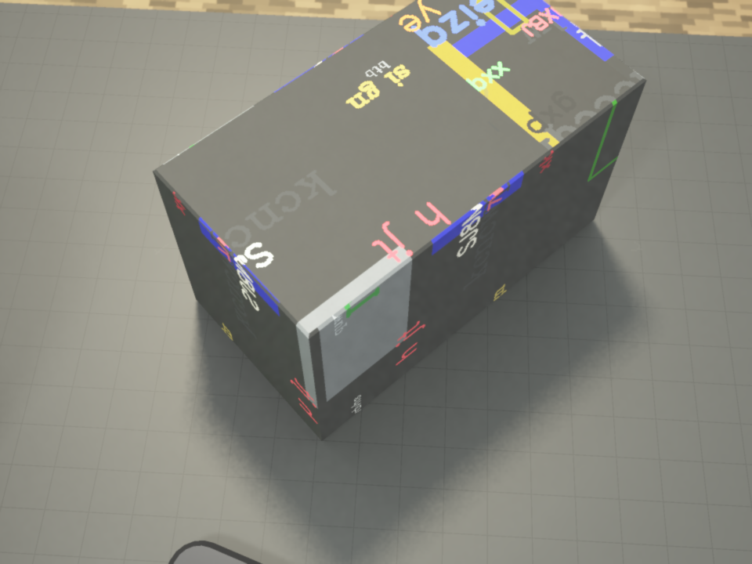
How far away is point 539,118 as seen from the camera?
0.877 ft

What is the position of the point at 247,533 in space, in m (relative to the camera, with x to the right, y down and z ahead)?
(-0.038, 0.075, 0.286)

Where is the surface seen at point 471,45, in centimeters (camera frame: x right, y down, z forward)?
(2.8, -6.9, 28.0)

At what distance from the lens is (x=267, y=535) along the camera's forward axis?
28.6cm

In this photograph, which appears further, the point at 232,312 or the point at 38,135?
the point at 38,135

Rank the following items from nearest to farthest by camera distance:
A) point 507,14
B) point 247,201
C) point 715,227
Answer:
1. point 247,201
2. point 507,14
3. point 715,227

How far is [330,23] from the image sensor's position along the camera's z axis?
38.5 cm

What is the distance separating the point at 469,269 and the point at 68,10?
21.3 centimetres

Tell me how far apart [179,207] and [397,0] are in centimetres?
136.0

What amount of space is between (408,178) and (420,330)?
5.4 cm

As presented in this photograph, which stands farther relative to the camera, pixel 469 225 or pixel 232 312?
pixel 232 312

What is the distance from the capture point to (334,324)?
24.0cm

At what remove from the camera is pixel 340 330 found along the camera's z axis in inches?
9.68

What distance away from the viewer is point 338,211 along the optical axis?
0.827 feet

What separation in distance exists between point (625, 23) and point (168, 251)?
1340 mm

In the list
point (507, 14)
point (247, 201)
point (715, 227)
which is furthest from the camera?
point (715, 227)

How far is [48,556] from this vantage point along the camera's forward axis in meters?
0.283

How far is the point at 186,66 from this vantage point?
374mm

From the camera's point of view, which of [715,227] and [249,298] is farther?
[715,227]

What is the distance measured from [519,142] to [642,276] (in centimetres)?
9.2

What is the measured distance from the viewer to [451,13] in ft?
0.940

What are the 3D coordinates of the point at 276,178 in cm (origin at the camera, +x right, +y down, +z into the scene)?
(-2.7, -2.8, 25.7)

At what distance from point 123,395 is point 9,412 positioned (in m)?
0.036
